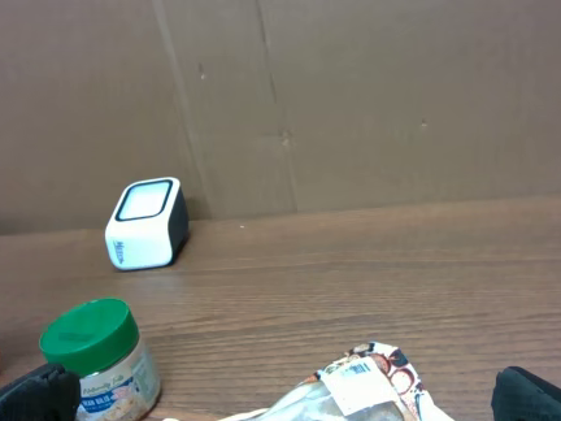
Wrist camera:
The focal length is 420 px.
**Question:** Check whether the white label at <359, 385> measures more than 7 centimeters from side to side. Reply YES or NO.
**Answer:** NO.

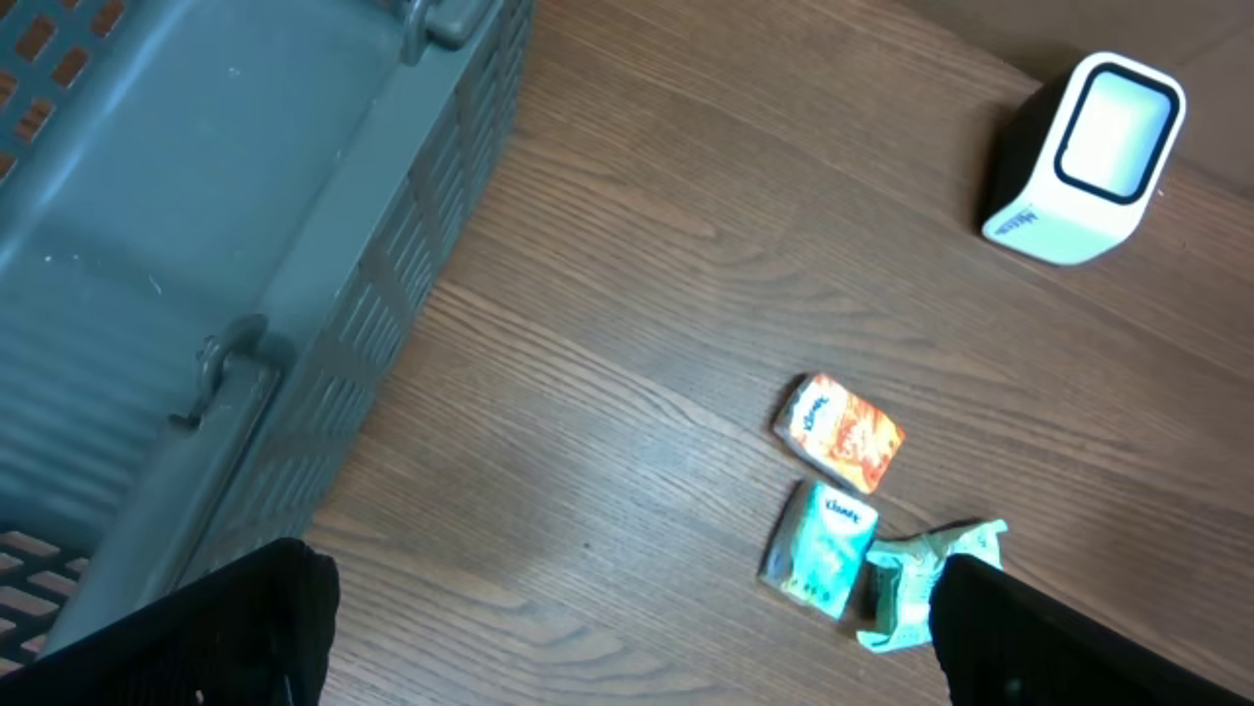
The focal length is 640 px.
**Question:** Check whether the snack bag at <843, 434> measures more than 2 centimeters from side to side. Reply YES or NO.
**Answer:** YES.

